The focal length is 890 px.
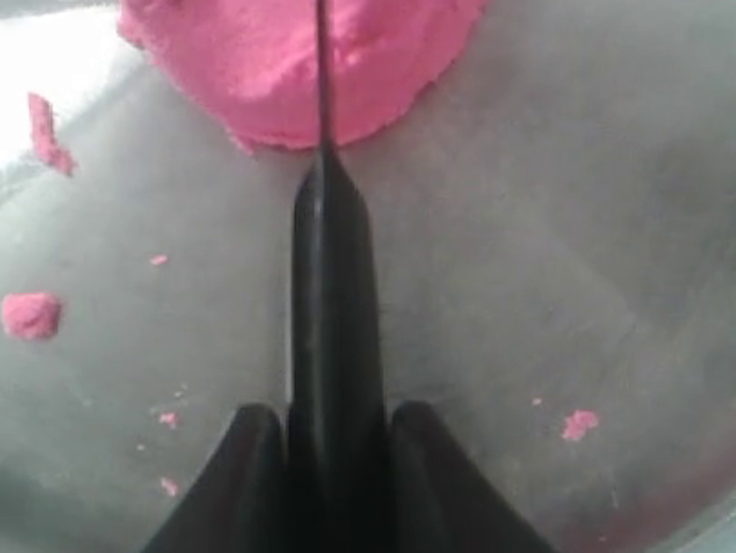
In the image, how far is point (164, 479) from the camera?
16.3cm

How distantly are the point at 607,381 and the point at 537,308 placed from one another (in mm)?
19

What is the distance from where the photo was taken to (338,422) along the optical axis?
10.9cm

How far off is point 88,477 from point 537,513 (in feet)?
0.271

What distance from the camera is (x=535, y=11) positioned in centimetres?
18.0

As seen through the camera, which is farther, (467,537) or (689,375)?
(689,375)

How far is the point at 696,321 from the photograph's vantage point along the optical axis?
0.566 feet

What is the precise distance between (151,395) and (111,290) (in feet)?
0.071

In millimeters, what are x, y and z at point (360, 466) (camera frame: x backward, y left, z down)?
(-104, 1, 22)

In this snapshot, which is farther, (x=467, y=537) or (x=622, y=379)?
(x=622, y=379)

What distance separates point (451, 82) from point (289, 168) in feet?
0.119

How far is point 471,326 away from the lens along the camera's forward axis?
6.78 inches

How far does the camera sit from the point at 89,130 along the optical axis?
17.3cm

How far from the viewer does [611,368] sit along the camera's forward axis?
17.1 centimetres

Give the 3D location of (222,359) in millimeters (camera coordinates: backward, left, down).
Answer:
(-168, 27, 16)

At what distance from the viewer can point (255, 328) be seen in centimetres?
16.9

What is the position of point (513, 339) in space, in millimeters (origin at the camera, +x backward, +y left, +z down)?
(-172, -28, 12)

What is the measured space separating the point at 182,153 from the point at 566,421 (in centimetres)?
8.9

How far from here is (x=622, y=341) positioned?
0.565 feet

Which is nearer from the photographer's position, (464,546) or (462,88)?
(464,546)

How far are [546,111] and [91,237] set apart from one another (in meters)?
0.092
